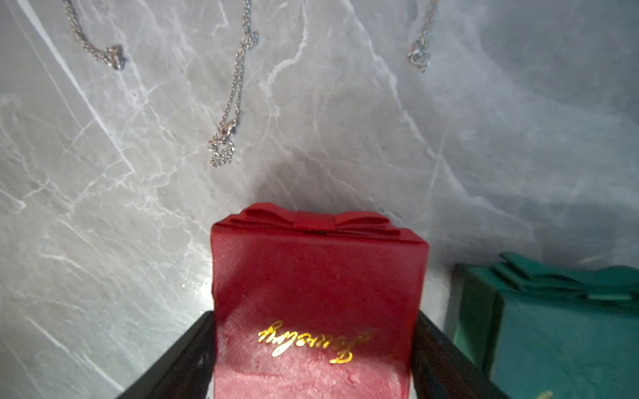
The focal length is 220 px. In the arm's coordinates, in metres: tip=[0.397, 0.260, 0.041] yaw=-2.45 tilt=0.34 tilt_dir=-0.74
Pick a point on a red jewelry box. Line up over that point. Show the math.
Red jewelry box: at (318, 280)
Spot straight below the gripper: (314, 322)
Gap right in the picture: about 0.001 m
Gap up in the picture: about 0.022 m
Picture right, in the arm's axes = (cos(yaw), sin(yaw)) = (cos(-2.45), sin(-2.45)) = (-0.770, -0.638)
Picture up, in the arm's axes = (-sin(yaw), cos(yaw)) = (0.638, -0.770)
Move = gap right * picture right + gap up * picture up = 0.001 * (-0.770, -0.638) + 0.022 * (0.638, -0.770) = (0.013, -0.018) m
Goal = tip + move = (0.397, 0.260) + (0.013, -0.018) = (0.410, 0.242) m
Distance to move = sqrt(0.013^2 + (-0.018)^2) = 0.022 m
Lined up before the move (within 0.02 m)? 0.022 >= 0.02, so no
